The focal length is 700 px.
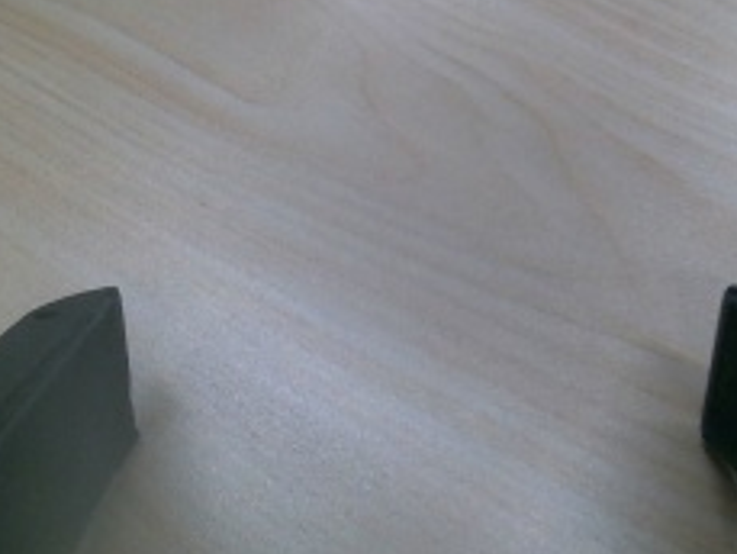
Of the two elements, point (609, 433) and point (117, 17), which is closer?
point (609, 433)

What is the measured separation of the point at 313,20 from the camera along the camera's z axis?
0.14 meters

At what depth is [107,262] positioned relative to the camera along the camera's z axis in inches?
4.46

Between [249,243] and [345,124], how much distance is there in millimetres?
29

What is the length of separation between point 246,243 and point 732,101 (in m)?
0.09

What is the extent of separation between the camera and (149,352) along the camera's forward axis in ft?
0.35

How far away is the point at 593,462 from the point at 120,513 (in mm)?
66

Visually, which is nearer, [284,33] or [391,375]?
[391,375]

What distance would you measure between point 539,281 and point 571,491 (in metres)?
0.03

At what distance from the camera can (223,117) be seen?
5.02 inches

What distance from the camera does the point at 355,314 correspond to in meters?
0.11

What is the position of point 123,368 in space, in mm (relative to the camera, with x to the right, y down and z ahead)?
(-31, 12, 89)

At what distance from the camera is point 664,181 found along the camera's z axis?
12.2 centimetres

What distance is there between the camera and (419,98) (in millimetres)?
130

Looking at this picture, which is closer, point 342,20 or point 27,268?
point 27,268

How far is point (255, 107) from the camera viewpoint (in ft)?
0.42

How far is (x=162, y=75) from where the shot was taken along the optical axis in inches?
5.21

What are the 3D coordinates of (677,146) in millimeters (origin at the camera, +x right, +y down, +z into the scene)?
(55, -23, 125)

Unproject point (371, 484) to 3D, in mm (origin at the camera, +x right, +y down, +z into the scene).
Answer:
(0, 29, 97)

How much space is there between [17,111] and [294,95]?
0.05 metres
